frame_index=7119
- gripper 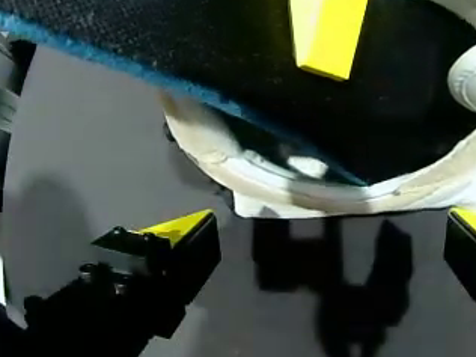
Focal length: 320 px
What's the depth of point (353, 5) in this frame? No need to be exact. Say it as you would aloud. three inches
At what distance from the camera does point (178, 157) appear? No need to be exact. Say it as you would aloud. nine inches
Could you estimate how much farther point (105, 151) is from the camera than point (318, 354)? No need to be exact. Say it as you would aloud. two inches
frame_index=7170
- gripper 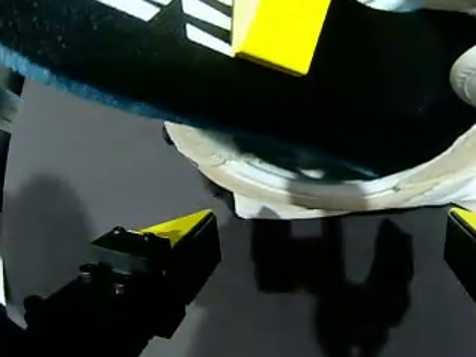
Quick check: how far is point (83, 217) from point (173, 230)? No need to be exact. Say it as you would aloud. seven inches
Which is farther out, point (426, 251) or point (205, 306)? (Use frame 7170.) point (205, 306)
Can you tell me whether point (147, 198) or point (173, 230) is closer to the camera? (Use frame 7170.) point (173, 230)
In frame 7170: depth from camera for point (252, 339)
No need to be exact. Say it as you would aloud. eight inches
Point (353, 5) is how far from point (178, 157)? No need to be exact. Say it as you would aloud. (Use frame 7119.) seven inches
